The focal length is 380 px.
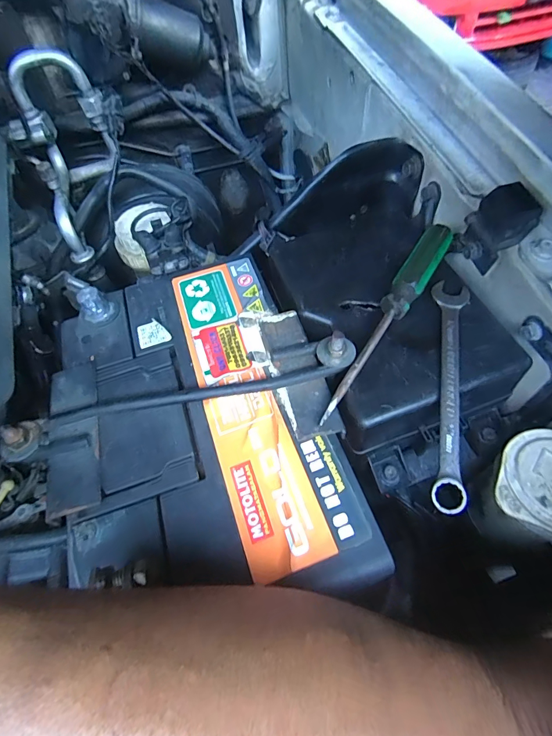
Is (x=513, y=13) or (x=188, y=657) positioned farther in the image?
(x=513, y=13)

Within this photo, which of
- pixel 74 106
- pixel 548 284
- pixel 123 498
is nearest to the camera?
pixel 123 498

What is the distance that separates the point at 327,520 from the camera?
201 millimetres

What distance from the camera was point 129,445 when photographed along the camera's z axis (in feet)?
0.762

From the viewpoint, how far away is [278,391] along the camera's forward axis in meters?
0.244

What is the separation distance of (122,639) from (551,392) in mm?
280

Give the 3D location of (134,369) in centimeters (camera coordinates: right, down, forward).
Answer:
(-9.9, 0.1, 26.4)

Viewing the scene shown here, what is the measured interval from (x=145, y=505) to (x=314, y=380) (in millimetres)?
124

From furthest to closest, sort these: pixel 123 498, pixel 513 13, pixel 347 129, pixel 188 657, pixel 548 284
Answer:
1. pixel 513 13
2. pixel 347 129
3. pixel 548 284
4. pixel 123 498
5. pixel 188 657

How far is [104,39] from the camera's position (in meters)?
0.401

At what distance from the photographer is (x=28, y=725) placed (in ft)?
0.274

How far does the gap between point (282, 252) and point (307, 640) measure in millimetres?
258

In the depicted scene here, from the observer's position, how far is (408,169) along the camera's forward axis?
32.0 cm

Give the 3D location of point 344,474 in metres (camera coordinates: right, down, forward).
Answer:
(0.039, 0.060, 0.214)

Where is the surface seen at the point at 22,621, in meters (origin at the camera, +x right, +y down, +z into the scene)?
(-0.066, 0.066, 0.098)

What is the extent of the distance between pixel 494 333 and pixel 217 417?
190mm

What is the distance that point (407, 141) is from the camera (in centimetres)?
32.6

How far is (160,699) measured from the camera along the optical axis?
9.6cm

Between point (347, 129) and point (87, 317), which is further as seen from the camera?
point (347, 129)

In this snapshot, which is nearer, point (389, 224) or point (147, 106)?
point (389, 224)

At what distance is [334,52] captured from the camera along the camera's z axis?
0.390 m

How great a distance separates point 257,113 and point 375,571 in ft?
1.987

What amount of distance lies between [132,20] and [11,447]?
467mm
